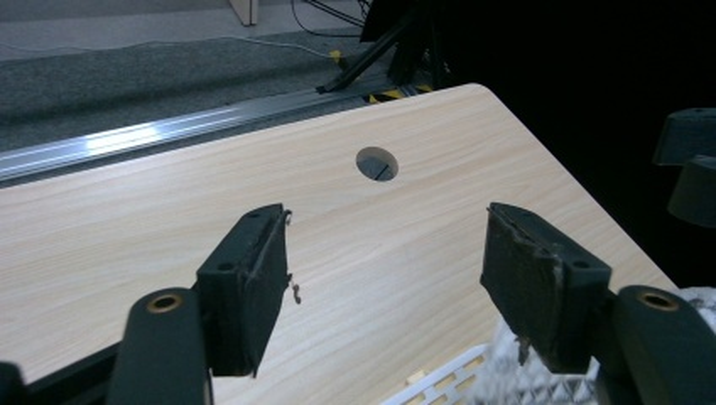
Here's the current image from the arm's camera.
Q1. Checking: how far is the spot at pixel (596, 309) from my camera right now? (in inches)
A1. Roughly 2.7 inches from the viewpoint.

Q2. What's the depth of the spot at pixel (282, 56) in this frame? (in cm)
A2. Roughly 144.3 centimeters.

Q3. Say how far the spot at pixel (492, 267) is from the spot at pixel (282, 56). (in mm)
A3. Best guess: 1509 millimeters.

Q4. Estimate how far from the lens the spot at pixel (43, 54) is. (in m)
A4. It's 1.148 meters away.

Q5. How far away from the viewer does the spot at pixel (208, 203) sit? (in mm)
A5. Estimated at 332 millimeters.

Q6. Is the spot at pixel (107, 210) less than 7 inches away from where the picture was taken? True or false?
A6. false

